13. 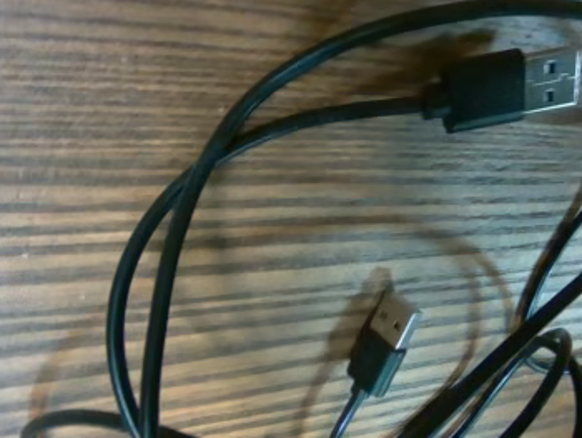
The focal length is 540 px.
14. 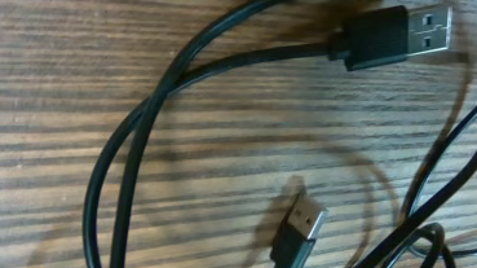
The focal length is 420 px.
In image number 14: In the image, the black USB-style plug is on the right.
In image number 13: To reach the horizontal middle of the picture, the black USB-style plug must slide left.
